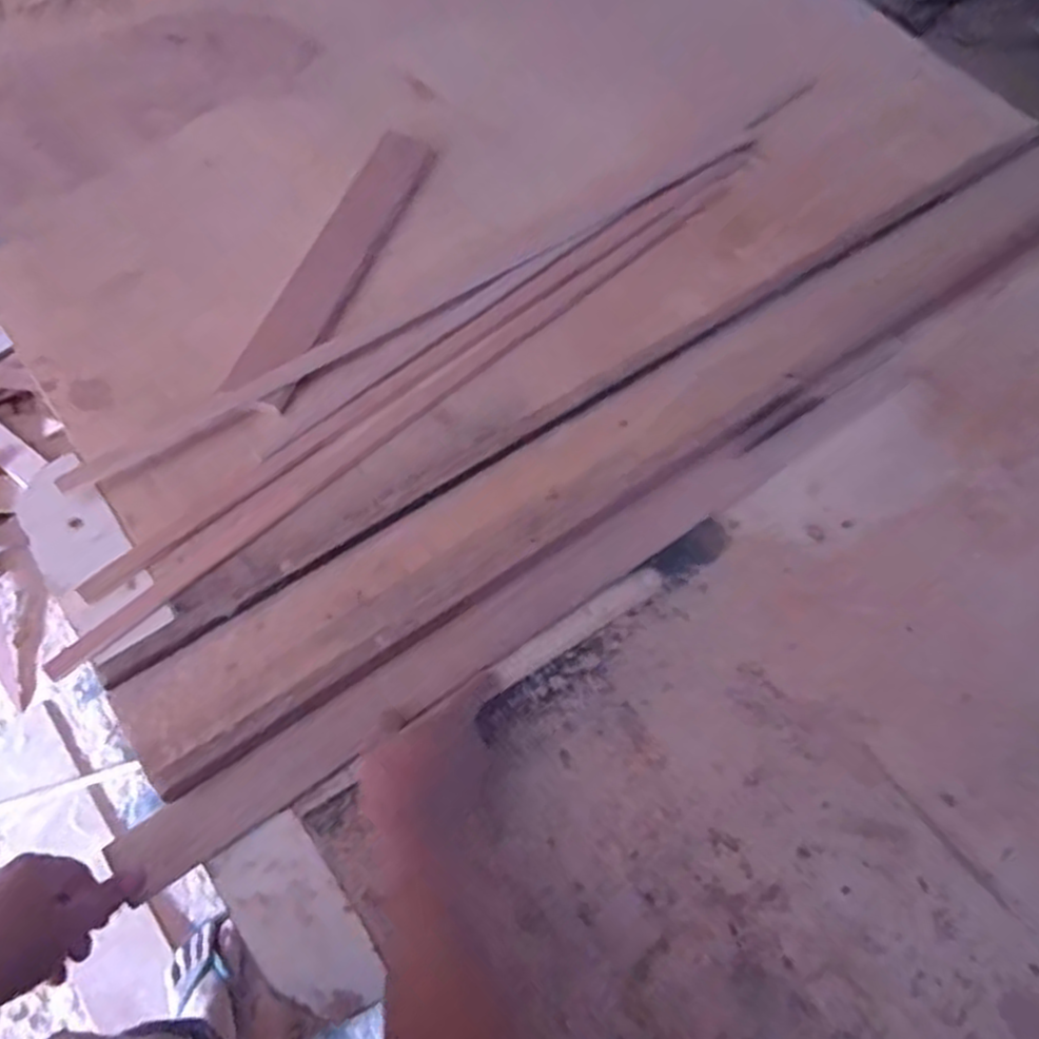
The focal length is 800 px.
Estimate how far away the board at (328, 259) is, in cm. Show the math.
Opposite edges: (397, 133), (232, 389)
Physical size ≈ 33.6 cm
Size in pixels = sqrt((397 - 232)^2 + (389 - 133)^2) = 305 px
Distance from the camera = focal length * physical size / size in pixels = 800 * 33.6 / 305 = 88.1 cm
